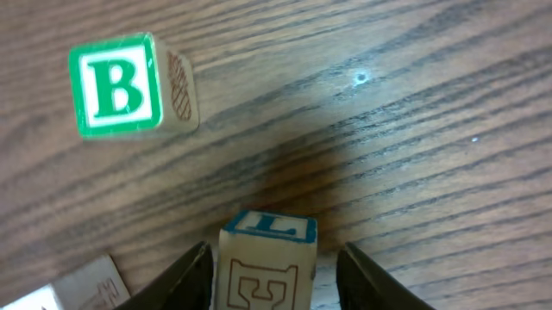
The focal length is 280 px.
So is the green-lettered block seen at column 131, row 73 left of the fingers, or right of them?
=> Left.
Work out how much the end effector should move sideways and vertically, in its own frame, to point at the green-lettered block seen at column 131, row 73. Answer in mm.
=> Left 44 mm, up 58 mm.
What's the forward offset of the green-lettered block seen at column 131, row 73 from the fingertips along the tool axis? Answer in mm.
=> 18 mm.
